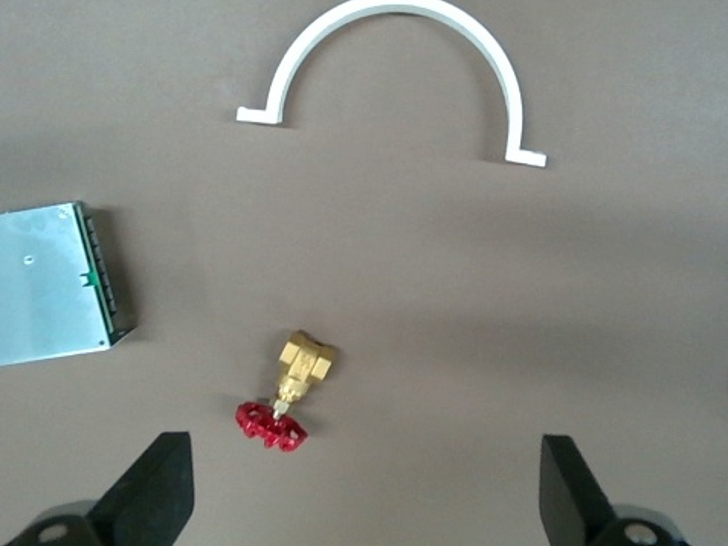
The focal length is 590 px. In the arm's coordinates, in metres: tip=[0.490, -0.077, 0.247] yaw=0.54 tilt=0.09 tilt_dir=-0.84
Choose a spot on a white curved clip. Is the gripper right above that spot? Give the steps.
White curved clip: at (379, 3)
Going straight down, the gripper lands at: (382, 269)
Gap right in the image ≈ 0.004 m
Gap up in the image ≈ 0.172 m
Image right, in the arm's axes = (cos(yaw), sin(yaw)) = (cos(0.54), sin(0.54)) = (0.858, 0.514)
Image up, in the arm's axes = (-sin(yaw), cos(yaw)) = (-0.514, 0.858)
Move = gap right × image right + gap up × image up = 0.004 × (0.858, 0.514) + 0.172 × (-0.514, 0.858) = (-0.085, 0.150) m
Target = tip + move = (0.490, -0.077) + (-0.085, 0.150) = (0.405, 0.073) m
Distance to move = √((-0.085)² + 0.150²) = 0.172 m
Lined up (within 0.02 m)? 0.172 ≥ 0.02, so no
